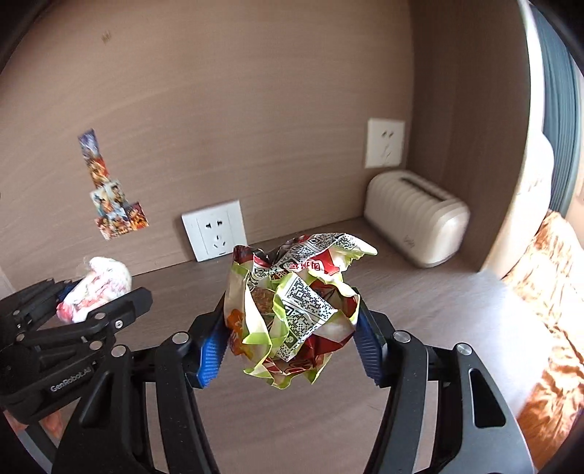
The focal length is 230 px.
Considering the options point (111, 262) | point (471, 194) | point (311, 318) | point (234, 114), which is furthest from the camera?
point (471, 194)

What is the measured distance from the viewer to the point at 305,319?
3.47 inches

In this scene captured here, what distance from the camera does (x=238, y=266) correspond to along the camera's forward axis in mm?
102

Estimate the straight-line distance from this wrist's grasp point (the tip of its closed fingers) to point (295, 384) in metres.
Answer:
0.117

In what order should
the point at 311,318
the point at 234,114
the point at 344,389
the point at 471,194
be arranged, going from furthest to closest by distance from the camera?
the point at 471,194 → the point at 234,114 → the point at 344,389 → the point at 311,318

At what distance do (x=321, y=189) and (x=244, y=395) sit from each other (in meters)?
0.304

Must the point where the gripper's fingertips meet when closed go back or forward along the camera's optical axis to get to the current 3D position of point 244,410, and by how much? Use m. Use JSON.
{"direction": "forward", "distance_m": 0.033}

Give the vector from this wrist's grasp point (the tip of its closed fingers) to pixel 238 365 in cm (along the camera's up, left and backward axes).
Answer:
(-9.4, 5.6, -7.2)

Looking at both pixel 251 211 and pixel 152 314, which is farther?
pixel 251 211

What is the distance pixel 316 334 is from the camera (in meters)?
0.090

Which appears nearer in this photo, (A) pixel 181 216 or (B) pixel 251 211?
(A) pixel 181 216

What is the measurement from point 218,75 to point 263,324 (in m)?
0.269

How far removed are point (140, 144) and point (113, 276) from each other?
18.4cm

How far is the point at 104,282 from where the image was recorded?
0.110 meters

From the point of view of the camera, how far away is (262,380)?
189 mm

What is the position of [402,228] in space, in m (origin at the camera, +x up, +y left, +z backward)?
(0.017, -0.168, -0.310)

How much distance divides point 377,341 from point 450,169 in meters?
0.352

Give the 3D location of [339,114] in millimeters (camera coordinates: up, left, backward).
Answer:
(183, -70, -286)

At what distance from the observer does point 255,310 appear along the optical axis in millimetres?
85

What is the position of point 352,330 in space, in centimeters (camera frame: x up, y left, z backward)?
(-3.9, -2.6, -8.8)

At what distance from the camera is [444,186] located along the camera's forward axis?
0.312 metres

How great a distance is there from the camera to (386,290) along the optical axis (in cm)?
27.2

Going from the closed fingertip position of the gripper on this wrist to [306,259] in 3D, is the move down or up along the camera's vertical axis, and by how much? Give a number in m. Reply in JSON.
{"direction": "up", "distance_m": 0.028}

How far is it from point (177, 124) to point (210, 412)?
31.8 cm

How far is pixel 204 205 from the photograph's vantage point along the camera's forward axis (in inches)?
11.63

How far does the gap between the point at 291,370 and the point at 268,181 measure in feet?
0.869

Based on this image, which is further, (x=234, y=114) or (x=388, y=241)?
(x=388, y=241)
